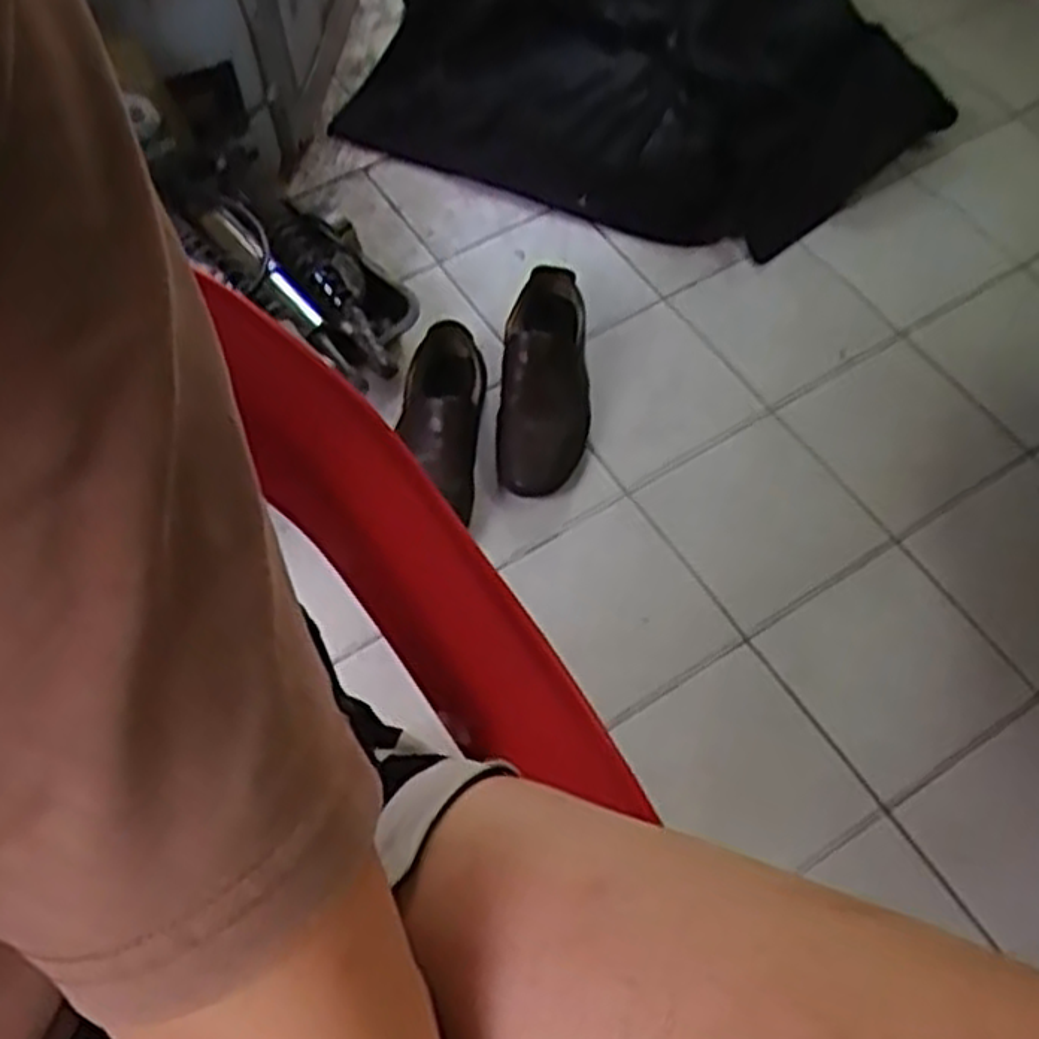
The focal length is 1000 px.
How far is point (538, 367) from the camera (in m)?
1.095
